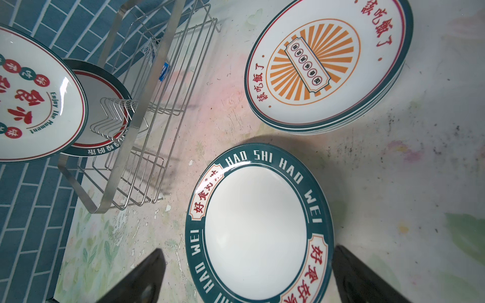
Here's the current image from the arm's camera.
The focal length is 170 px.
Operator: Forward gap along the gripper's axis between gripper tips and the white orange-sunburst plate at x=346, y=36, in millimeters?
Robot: 173mm in the pointing direction.
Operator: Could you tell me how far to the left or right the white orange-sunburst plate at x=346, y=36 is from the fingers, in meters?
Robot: Looks like 0.118m right.
